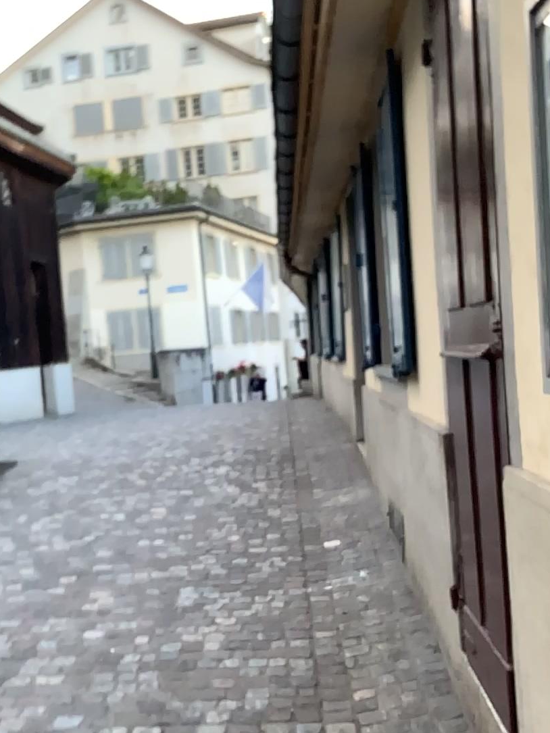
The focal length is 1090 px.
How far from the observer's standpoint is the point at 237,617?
468 centimetres

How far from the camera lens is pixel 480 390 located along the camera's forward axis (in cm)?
330

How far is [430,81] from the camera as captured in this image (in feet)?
10.7

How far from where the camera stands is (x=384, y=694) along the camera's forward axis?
3706 mm

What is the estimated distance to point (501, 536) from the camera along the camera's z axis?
116 inches

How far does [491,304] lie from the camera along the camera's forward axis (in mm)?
3117

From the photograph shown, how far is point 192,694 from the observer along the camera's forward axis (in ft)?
12.5

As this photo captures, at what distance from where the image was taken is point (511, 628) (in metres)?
2.62

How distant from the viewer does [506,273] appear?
2.46 metres
